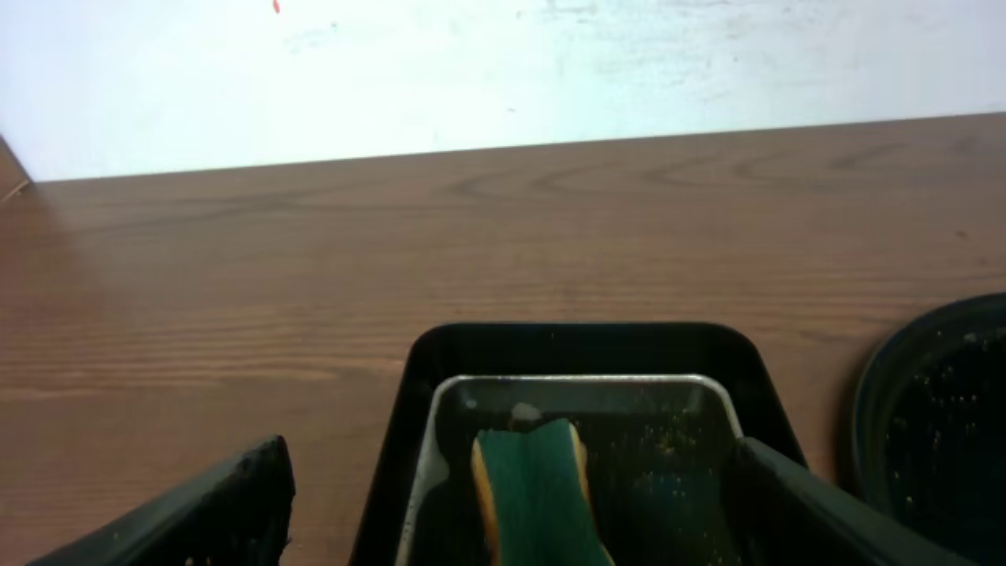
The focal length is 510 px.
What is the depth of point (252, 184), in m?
0.56
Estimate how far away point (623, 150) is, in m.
0.57
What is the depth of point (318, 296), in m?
0.40
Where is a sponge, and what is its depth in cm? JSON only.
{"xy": [513, 519], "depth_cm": 21.6}
